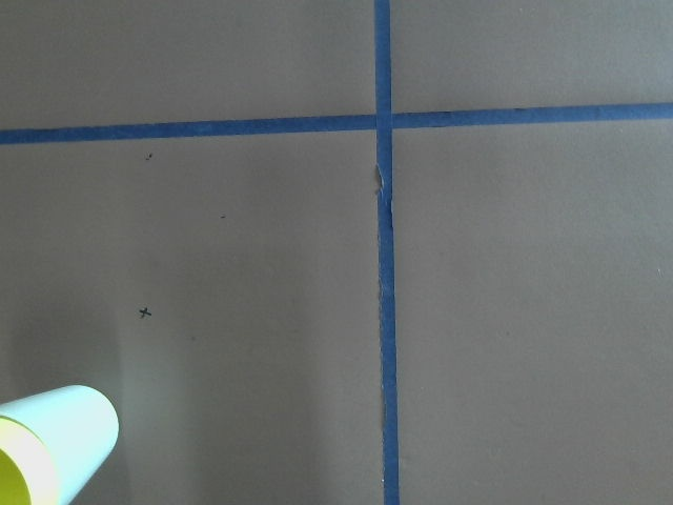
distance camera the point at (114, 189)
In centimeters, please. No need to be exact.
approximately 33 cm
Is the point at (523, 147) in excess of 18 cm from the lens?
yes
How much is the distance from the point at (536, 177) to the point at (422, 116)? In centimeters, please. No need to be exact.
approximately 8 cm
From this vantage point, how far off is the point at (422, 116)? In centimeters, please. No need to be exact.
approximately 32 cm
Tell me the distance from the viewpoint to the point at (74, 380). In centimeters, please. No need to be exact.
approximately 33 cm
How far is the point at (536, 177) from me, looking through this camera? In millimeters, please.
approximately 315 mm
